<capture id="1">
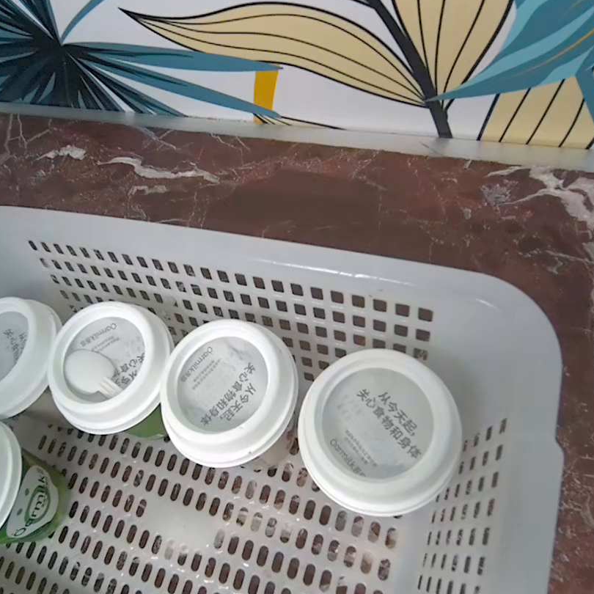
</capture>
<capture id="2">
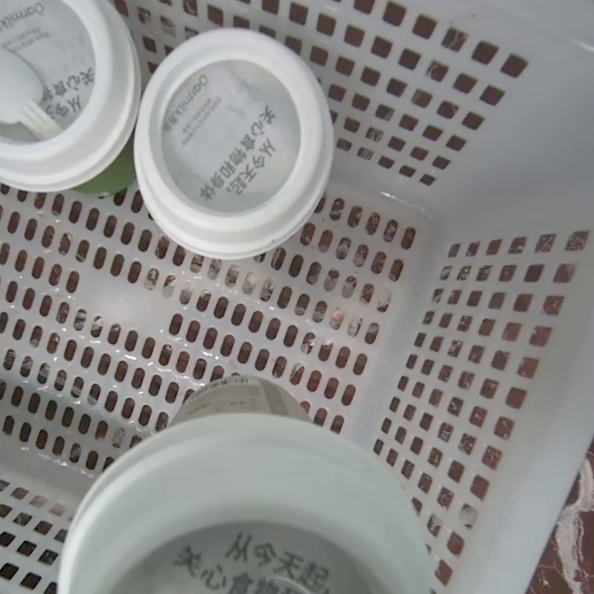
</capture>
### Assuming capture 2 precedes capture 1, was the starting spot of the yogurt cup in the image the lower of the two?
No.

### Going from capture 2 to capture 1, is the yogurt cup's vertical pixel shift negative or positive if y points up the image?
Negative.

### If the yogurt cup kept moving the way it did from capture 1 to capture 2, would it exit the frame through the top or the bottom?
The top.

